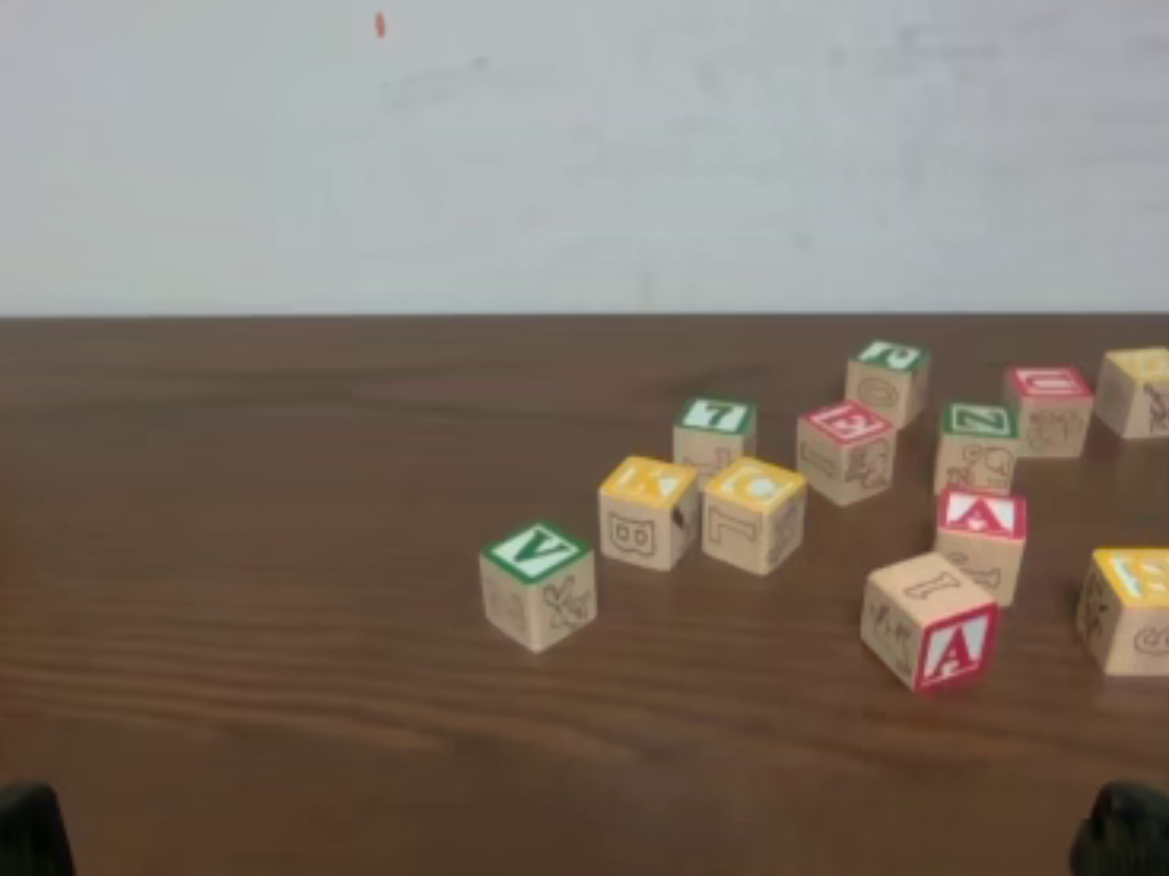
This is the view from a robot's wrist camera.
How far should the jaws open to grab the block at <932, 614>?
Roughly 4.6 centimeters
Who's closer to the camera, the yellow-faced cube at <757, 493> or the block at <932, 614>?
The block
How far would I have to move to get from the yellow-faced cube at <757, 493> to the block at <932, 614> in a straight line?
Roughly 8.5 centimeters
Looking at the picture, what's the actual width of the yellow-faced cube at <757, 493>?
Roughly 4.0 centimeters
